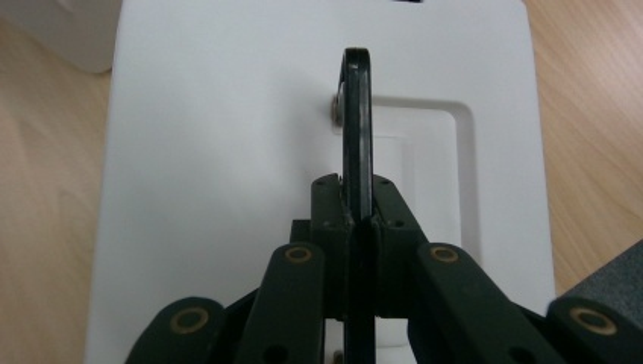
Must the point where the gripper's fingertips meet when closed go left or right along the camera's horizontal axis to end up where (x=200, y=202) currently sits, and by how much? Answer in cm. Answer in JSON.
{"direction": "left", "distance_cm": 6.0}

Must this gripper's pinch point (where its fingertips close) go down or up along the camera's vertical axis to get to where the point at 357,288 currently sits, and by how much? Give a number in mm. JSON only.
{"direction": "down", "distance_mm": 21}

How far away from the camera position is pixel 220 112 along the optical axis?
0.154 meters

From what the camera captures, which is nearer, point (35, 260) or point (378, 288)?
point (378, 288)

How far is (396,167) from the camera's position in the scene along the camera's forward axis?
182 mm

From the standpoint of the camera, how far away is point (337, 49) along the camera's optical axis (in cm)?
17.3

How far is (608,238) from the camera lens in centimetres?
23.7

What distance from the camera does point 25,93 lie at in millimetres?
225

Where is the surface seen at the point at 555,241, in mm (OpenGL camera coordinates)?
(168, -43, -234)

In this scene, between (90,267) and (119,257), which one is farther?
(90,267)

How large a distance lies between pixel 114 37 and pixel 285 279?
211 millimetres

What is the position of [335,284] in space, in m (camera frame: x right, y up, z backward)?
(0.004, -0.025, -0.079)

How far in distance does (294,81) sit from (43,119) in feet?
0.610

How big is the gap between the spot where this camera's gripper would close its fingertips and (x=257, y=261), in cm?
5.5

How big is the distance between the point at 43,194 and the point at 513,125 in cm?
29.6

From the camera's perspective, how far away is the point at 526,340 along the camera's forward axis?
0.049m

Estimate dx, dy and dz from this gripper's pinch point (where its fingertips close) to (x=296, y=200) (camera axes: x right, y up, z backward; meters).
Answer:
(-0.020, -0.003, -0.043)

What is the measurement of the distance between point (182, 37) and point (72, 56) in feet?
0.315

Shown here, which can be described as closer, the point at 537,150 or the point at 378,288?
the point at 378,288

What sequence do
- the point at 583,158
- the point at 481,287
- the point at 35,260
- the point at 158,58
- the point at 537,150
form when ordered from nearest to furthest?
the point at 481,287
the point at 158,58
the point at 537,150
the point at 35,260
the point at 583,158

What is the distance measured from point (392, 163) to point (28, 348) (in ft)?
0.815

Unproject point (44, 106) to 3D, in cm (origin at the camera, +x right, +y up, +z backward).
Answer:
(-19.0, 5.1, -22.5)

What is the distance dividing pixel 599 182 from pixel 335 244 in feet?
0.860

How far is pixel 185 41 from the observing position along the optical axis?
0.156m

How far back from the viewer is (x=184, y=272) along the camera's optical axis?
0.133 m

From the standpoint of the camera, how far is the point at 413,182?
0.182m

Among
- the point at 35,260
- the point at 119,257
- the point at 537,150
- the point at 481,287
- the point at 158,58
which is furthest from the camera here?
the point at 35,260
